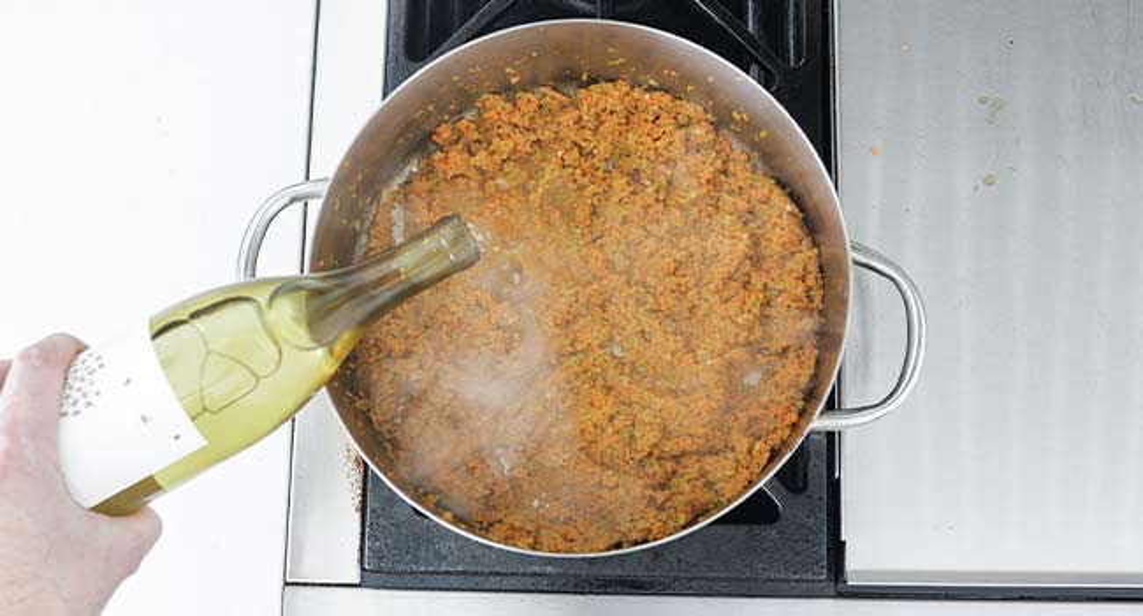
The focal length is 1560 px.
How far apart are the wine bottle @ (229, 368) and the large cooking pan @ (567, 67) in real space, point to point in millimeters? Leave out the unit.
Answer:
300
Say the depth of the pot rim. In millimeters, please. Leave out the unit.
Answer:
921
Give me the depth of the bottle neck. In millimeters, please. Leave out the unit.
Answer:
861
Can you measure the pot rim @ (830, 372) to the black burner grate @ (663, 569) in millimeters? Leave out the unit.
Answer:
159
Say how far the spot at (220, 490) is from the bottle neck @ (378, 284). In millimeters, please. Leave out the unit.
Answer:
215
